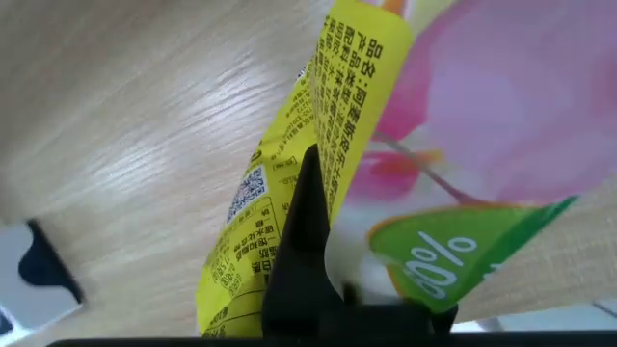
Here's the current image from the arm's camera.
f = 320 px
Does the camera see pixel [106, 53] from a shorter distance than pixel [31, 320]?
yes
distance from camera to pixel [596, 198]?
17.4 centimeters
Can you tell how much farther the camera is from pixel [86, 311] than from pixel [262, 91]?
12.0 centimeters
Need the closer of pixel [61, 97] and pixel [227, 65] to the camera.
pixel [227, 65]
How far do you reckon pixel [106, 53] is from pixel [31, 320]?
25.7 centimeters
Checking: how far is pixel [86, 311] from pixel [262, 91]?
32.1 centimeters
